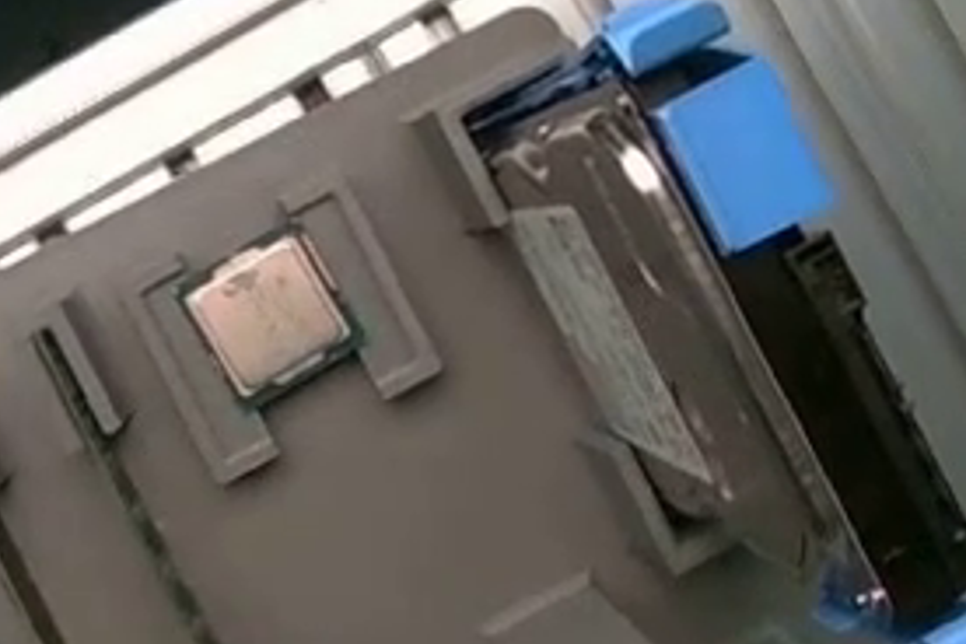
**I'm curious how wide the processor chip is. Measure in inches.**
1.4 in

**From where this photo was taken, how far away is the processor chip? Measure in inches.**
13.9 in

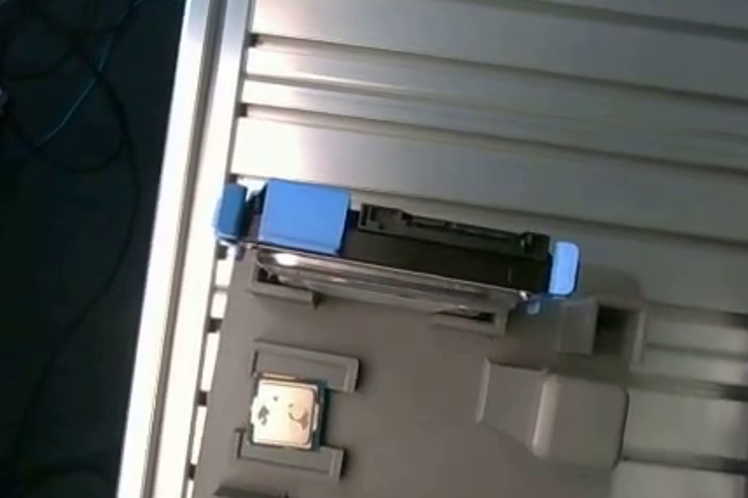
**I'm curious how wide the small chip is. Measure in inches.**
1.3 in

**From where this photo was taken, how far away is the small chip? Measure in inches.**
13.9 in

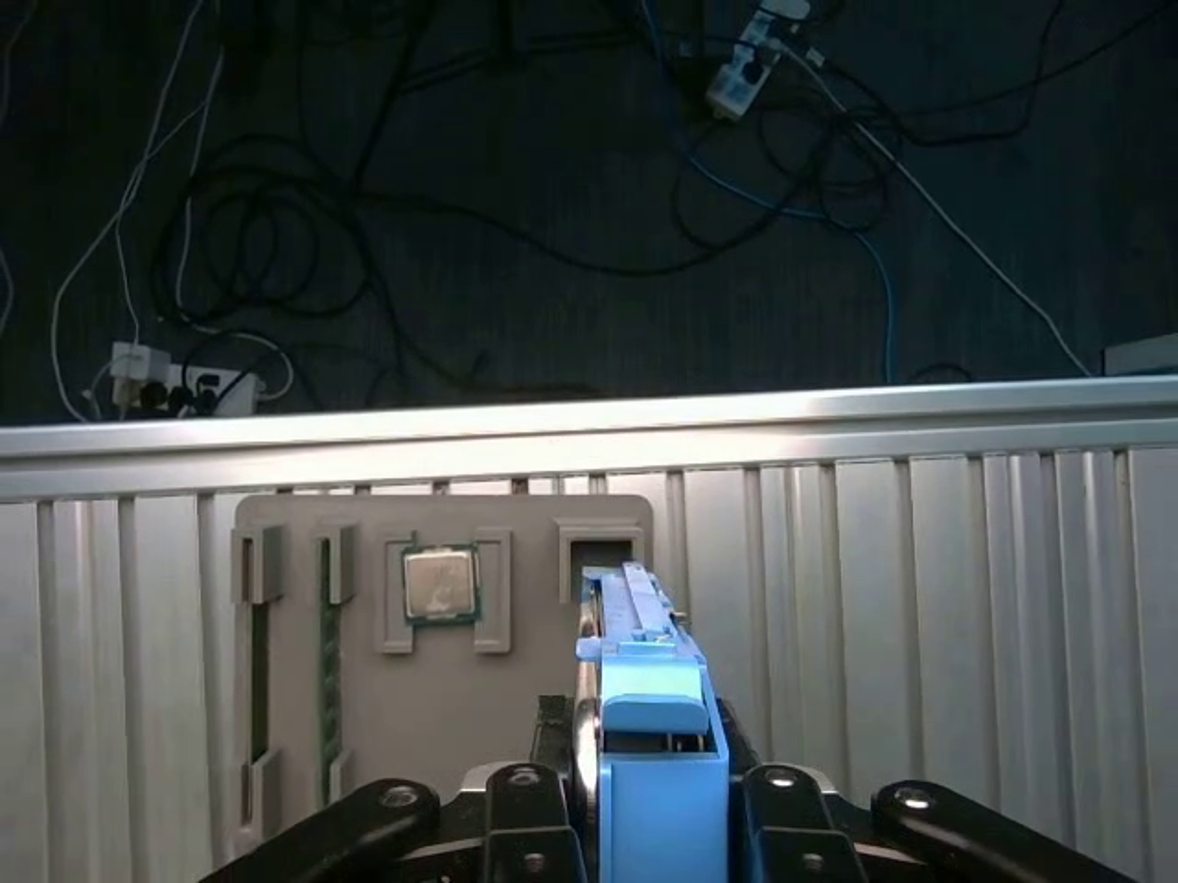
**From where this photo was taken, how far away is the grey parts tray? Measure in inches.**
13.9 in

